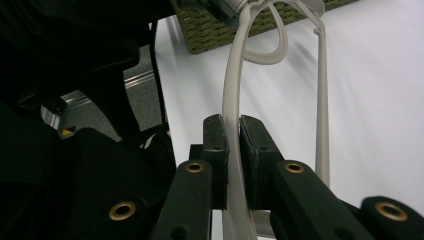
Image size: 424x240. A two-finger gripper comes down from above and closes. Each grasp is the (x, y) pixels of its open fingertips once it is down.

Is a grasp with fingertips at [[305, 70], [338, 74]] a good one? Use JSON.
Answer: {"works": true}

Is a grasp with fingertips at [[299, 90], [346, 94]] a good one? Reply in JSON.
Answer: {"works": true}

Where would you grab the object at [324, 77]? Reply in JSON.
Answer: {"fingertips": [[308, 85], [335, 86]]}

